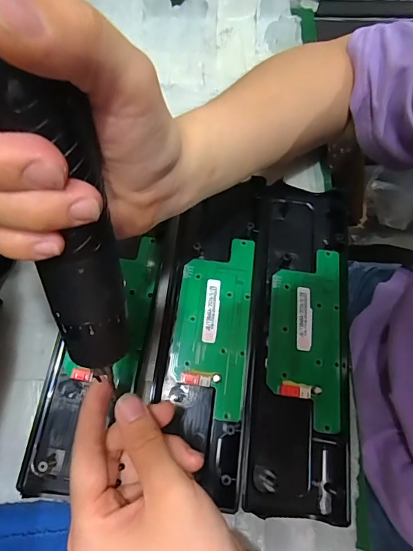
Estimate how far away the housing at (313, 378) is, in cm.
30.5
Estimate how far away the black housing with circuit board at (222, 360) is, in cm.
30.4
